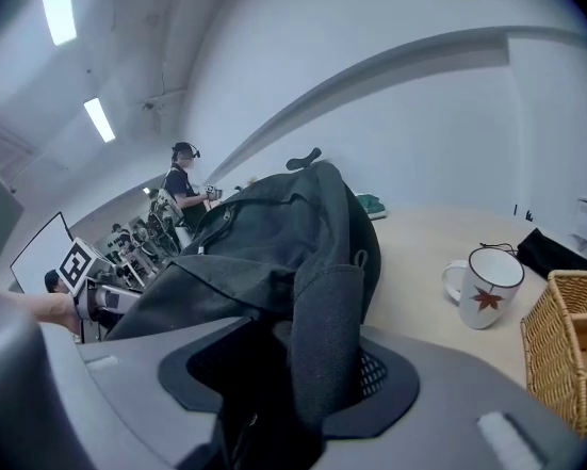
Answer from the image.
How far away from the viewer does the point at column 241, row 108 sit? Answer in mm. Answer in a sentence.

Measured from the camera, the point at column 241, row 108 is 1443mm away.

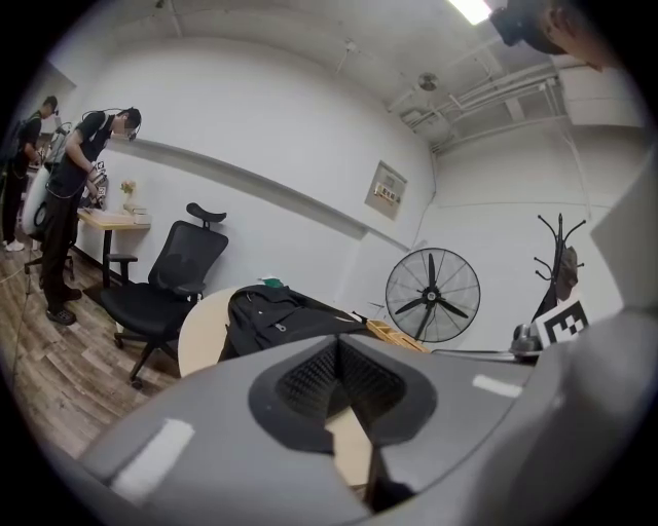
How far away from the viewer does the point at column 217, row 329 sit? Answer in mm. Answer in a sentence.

Measured from the camera, the point at column 217, row 329 is 363mm away.

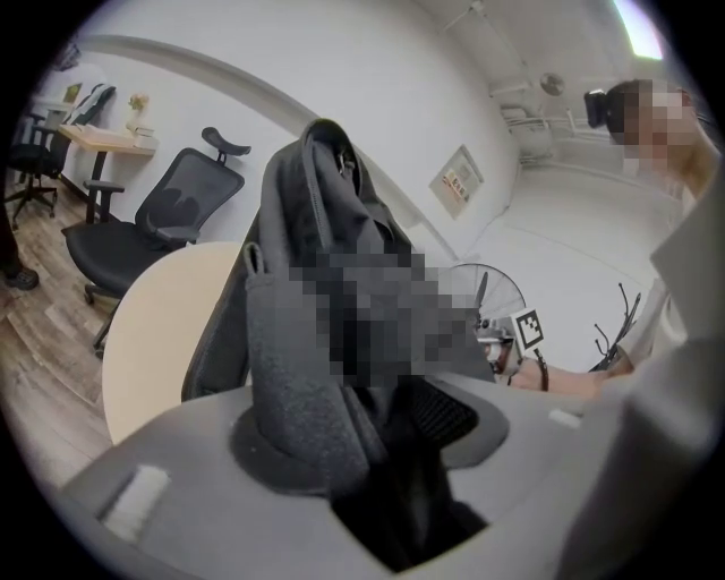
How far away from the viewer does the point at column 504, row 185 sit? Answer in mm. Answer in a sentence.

Measured from the camera, the point at column 504, row 185 is 1411mm away.

